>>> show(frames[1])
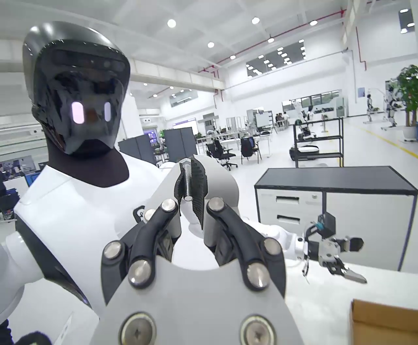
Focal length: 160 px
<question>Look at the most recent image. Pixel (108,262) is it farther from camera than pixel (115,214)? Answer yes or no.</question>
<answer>no</answer>
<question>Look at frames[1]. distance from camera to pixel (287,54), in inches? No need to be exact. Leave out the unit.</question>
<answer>221</answer>
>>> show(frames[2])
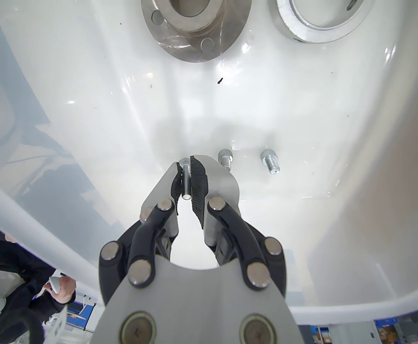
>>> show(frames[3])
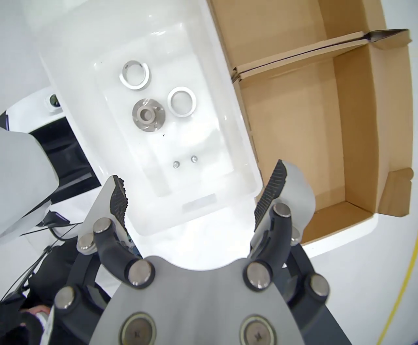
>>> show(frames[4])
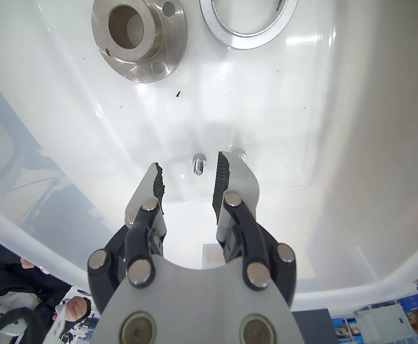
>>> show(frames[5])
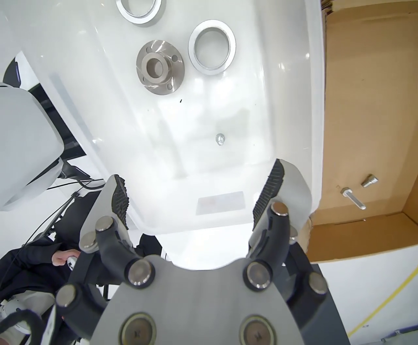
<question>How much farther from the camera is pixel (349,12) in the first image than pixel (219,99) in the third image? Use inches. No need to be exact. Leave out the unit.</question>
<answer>133</answer>
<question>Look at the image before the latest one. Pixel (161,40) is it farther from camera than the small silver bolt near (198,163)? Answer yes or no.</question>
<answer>no</answer>
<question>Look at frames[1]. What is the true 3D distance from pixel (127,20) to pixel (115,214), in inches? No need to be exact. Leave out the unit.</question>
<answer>186</answer>
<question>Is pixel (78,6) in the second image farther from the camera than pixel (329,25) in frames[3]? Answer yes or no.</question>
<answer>no</answer>
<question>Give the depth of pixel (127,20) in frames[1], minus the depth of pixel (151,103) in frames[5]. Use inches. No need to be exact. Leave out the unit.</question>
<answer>122</answer>
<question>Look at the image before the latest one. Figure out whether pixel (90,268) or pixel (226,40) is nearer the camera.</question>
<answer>pixel (90,268)</answer>
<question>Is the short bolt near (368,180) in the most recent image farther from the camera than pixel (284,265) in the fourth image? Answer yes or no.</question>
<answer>yes</answer>
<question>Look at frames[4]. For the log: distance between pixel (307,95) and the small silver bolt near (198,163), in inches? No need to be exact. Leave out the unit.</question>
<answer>4</answer>
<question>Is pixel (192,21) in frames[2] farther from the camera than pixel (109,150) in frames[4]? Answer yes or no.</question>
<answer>no</answer>
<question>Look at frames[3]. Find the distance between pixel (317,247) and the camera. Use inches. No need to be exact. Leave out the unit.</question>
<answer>15</answer>
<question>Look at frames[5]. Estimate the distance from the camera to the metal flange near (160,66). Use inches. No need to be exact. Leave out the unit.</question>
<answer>7</answer>
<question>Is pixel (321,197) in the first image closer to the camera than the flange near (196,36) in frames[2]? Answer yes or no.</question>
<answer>no</answer>
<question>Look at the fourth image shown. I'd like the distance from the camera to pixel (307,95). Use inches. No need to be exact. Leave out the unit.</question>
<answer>4</answer>
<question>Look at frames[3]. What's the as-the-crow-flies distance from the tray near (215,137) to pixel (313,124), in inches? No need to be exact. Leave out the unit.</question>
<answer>8</answer>
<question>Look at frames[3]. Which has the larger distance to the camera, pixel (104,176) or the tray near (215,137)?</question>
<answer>tray near (215,137)</answer>
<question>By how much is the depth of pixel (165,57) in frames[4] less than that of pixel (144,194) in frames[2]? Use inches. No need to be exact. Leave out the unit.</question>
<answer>4</answer>
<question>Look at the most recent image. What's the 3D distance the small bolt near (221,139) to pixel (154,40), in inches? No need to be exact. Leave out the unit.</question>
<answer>5</answer>
